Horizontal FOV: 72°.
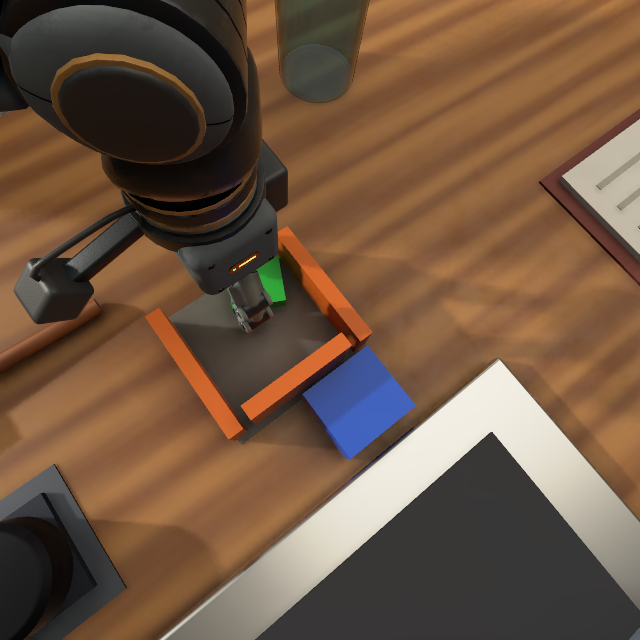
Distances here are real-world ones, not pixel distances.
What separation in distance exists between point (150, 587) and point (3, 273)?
277mm

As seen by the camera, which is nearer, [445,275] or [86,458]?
[86,458]

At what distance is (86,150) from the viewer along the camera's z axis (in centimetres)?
40.5

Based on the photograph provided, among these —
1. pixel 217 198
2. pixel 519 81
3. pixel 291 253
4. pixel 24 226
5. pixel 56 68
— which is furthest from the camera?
pixel 519 81

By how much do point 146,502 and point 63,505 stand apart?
5.8 centimetres

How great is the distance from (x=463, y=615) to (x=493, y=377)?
171 mm

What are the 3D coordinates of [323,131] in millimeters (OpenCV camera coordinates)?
(3, -185, 429)

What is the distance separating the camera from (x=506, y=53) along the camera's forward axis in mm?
474

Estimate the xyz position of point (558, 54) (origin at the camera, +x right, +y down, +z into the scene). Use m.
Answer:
(0.262, -0.292, 0.479)

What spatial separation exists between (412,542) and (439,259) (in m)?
0.234

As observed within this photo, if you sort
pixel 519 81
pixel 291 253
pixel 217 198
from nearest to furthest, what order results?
pixel 217 198 → pixel 291 253 → pixel 519 81

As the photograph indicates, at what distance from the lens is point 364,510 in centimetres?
31.9

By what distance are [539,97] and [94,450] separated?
21.19 inches

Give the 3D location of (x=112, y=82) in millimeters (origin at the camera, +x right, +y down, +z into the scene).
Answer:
(-53, -61, 112)

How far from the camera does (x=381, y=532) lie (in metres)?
0.311

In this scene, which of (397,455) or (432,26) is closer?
(397,455)

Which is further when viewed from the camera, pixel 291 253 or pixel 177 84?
pixel 291 253

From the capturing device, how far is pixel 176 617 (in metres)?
0.304

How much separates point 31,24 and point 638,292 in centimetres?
47.0

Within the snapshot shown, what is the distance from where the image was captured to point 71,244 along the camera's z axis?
193mm

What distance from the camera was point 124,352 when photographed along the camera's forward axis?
0.354m

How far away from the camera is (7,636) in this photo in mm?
261

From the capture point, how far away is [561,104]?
459mm
